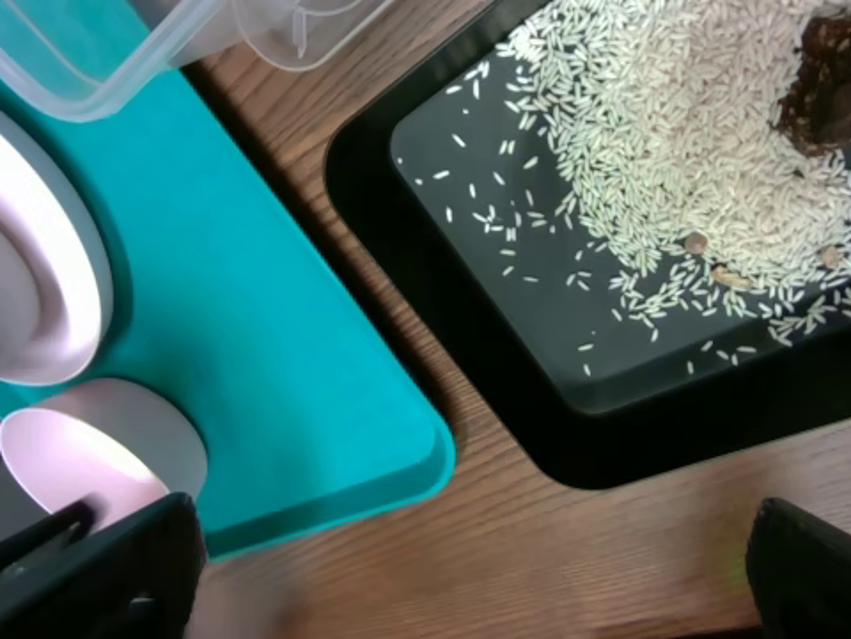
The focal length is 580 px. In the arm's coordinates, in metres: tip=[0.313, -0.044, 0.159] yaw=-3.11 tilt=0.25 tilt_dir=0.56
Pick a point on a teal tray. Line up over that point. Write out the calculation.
Teal tray: at (242, 334)
Spot straight below the gripper: (562, 194)
Offset right in the image ≈ -0.166 m
Offset up in the image ≈ -0.095 m
Image right, in the arm's axes = (cos(yaw), sin(yaw)) = (cos(-3.11), sin(-3.11)) = (-1.000, -0.032)
Image up, in the arm's axes = (-sin(yaw), cos(yaw)) = (0.032, -1.000)
Move = offset right × image right + offset up × image up = -0.166 × (-1.000, -0.032) + (-0.095) × (0.032, -1.000) = (0.163, 0.100) m
Target = tip + move = (0.313, -0.044) + (0.163, 0.100) = (0.476, 0.056) m
Length of the move = √(0.163² + 0.100²) = 0.191 m
Already lined up (within 0.02 m)? 0.191 ≥ 0.02, so no
